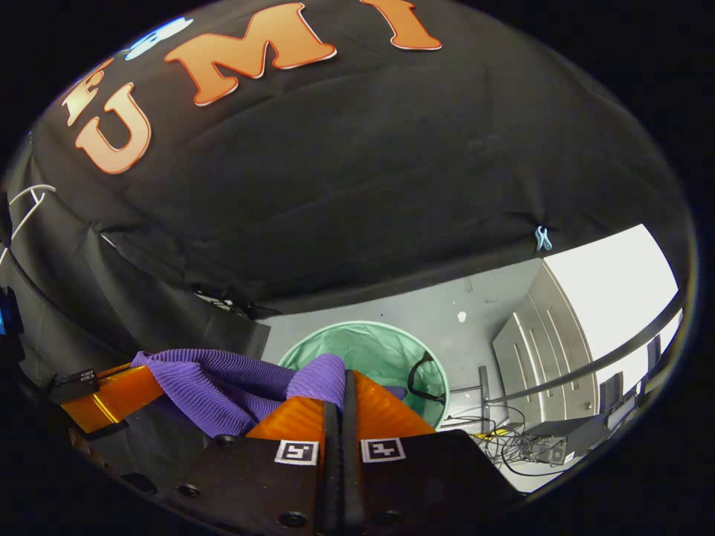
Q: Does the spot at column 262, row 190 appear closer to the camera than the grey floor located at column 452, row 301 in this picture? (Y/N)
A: Y
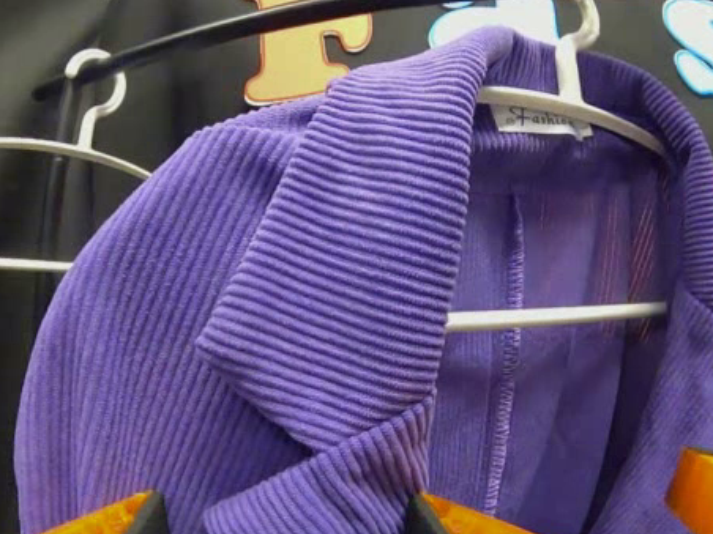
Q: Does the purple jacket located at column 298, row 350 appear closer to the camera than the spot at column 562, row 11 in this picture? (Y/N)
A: Y
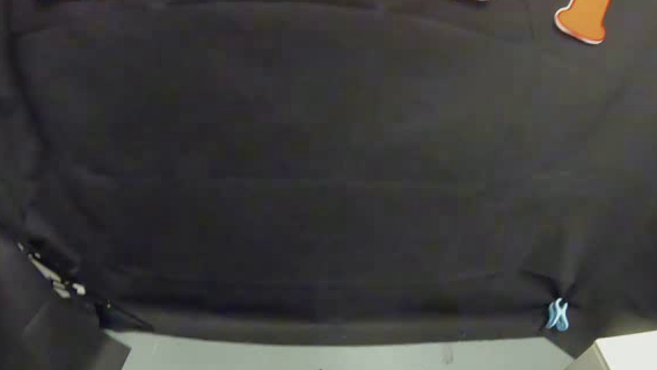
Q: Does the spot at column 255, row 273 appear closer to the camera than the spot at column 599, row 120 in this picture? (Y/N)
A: N
